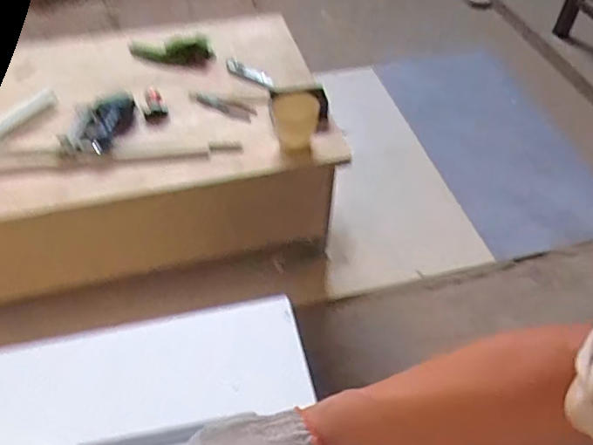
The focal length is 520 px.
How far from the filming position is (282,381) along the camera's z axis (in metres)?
1.011

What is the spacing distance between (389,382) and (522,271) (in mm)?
1525

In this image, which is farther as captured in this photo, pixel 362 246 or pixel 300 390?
pixel 362 246

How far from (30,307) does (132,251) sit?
35.5 centimetres

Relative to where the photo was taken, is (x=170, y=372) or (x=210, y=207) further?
(x=210, y=207)

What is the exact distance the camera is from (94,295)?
5.420 feet

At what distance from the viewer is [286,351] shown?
102.7cm

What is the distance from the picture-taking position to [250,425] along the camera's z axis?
439 mm

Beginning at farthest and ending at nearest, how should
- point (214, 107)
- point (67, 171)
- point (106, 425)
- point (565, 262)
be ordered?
1. point (565, 262)
2. point (214, 107)
3. point (67, 171)
4. point (106, 425)

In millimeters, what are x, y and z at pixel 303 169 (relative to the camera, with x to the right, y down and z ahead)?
(21, -149, 1464)

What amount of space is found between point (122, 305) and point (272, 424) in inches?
54.21

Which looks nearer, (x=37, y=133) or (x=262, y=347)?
(x=262, y=347)

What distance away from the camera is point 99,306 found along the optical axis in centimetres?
166.8

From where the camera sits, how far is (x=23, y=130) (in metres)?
1.503

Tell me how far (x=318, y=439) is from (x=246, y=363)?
0.606 m

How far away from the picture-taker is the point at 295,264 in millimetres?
1742

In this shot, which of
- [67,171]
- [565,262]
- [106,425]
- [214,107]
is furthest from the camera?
[565,262]

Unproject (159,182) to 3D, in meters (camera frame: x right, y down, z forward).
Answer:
(-0.389, -0.112, 1.470)

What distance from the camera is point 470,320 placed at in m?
1.766

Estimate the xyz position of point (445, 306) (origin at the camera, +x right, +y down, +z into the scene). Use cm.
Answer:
(50.3, 28.5, 175.5)

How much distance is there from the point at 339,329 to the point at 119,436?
0.871m

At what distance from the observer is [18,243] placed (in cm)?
150.6

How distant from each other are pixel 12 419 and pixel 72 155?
2.391 feet
